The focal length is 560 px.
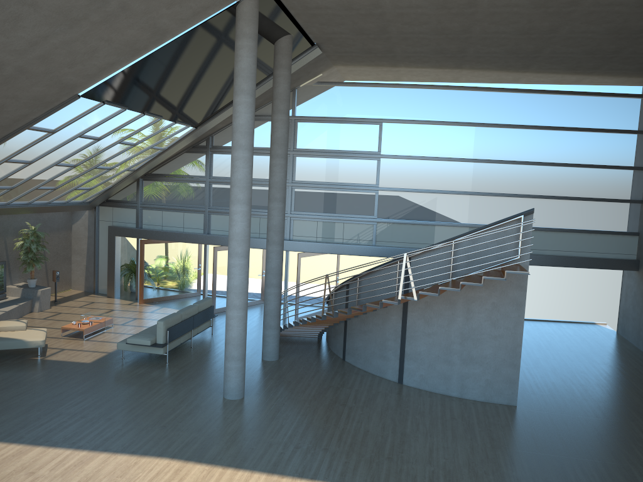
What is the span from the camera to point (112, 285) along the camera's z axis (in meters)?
17.6

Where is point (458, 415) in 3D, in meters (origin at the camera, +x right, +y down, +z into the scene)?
(2.38, 3.03, 9.66)

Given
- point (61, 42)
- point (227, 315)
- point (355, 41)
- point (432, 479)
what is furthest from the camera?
point (355, 41)

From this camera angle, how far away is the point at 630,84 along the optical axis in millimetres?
15613

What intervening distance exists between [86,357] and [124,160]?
5.48 metres

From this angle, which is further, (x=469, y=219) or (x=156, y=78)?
(x=469, y=219)

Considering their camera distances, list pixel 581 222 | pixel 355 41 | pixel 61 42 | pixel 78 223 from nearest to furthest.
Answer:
1. pixel 61 42
2. pixel 355 41
3. pixel 581 222
4. pixel 78 223

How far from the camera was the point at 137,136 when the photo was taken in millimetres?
13376

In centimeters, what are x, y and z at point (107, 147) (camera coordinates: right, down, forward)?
(-506, -222, 1315)

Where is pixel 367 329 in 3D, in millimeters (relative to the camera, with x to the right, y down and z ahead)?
(957, 1868, 11704)

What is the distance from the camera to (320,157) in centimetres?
1558

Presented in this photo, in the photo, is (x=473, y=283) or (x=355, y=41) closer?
(x=473, y=283)

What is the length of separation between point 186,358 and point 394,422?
498 centimetres

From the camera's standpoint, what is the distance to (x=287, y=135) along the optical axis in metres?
11.8

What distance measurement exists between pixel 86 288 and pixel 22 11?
12823mm

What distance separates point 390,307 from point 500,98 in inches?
290

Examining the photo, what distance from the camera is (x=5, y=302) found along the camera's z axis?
14782mm

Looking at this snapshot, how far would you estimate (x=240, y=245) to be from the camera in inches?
378

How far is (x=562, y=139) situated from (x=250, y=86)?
9671 mm

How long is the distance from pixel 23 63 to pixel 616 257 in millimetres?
14771

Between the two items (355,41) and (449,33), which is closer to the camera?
(449,33)

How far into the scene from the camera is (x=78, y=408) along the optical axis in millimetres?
9163

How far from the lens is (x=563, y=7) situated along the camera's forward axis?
31.5 ft
